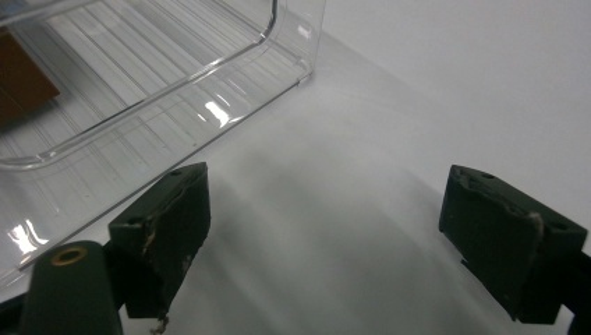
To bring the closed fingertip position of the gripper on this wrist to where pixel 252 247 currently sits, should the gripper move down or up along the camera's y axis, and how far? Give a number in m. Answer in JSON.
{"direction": "down", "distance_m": 0.022}

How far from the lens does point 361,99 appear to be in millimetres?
151

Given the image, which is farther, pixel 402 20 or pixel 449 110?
pixel 402 20

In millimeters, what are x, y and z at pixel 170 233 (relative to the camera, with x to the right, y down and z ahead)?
(-27, 14, 66)

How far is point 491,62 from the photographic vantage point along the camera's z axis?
0.175m

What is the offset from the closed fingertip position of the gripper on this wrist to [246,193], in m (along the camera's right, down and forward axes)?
(-0.028, 0.004, 0.007)

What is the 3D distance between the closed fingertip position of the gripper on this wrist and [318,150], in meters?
0.025

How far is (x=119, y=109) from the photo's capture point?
5.31 inches

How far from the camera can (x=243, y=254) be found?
0.352 feet

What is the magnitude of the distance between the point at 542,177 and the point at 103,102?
0.201m

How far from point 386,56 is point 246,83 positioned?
0.081m

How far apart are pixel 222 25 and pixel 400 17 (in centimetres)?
11.0

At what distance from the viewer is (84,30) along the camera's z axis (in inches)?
6.27

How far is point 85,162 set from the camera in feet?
0.395

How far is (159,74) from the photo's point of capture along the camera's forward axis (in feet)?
0.484

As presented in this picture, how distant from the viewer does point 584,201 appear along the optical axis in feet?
0.430

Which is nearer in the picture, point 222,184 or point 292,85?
point 222,184

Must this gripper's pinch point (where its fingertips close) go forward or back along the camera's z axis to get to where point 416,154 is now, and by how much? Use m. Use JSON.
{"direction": "forward", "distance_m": 0.024}

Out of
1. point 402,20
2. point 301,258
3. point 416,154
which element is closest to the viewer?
point 301,258

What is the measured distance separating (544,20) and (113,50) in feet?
0.878

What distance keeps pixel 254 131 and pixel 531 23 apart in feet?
0.665

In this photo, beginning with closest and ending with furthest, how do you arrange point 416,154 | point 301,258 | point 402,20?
point 301,258, point 416,154, point 402,20

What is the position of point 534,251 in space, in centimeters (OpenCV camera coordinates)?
(5.1, 1.8, 6.5)

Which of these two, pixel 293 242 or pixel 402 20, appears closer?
pixel 293 242

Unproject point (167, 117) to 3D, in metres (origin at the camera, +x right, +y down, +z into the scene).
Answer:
(-0.057, -0.022, 0.135)

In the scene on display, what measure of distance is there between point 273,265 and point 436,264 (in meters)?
0.060

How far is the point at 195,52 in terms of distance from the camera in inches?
6.20
